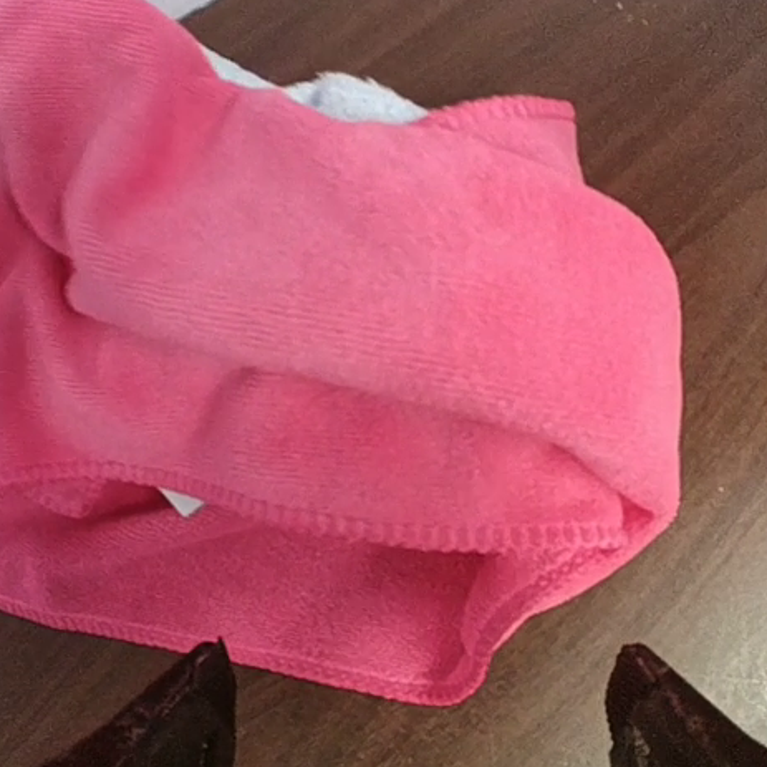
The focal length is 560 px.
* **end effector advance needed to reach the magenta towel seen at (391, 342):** 0.9 inches
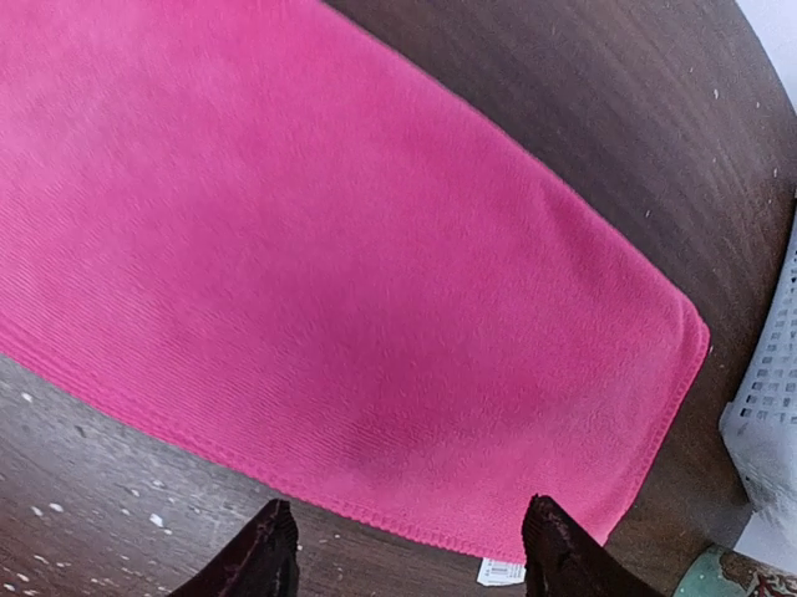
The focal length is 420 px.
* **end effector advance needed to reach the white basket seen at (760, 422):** 3.1 inches
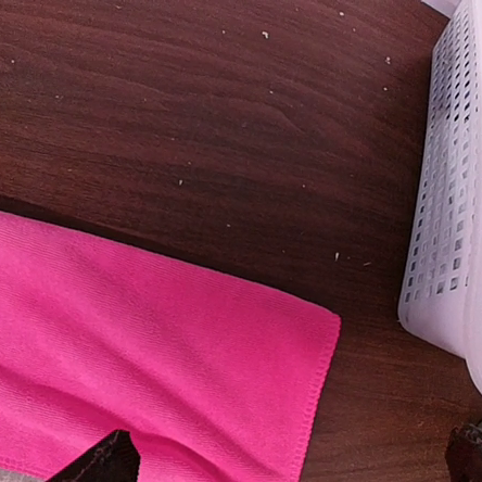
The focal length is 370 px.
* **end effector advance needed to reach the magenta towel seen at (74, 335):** 2.8 inches
